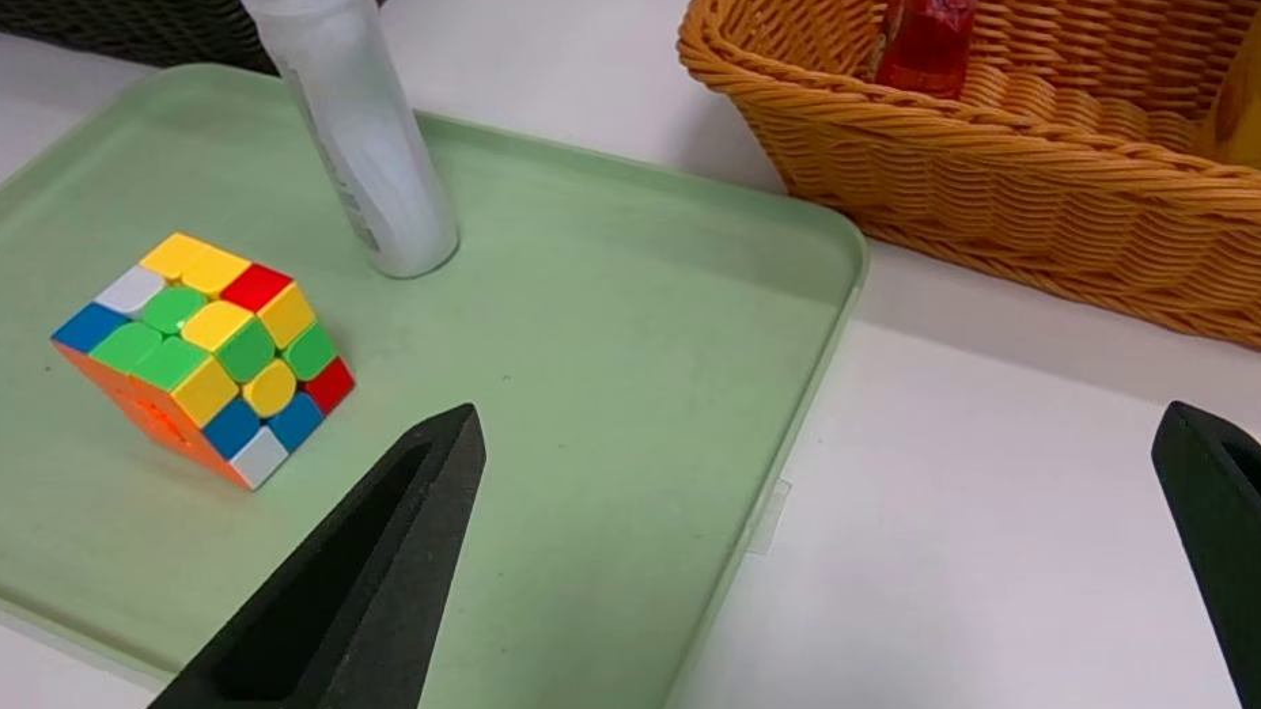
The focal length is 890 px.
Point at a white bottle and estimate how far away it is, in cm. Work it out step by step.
Position in the image: (385, 170)
Opposite edges: (311, 132), (401, 89)
Size in the image = sqrt((401 - 311)^2 + (132 - 89)^2) = 100 px
True size ≈ 3.7 cm
Distance from the camera = focal length * true size / size in the image = 890 * 3.7 / 100 = 32.9 cm
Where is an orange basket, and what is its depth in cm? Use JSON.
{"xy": [1037, 181], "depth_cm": 29.6}
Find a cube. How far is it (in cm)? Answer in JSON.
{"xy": [197, 340], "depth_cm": 27.5}
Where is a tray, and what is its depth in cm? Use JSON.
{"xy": [627, 317], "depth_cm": 36.2}
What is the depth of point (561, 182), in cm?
41.0
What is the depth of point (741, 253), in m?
0.380
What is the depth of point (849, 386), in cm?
34.3
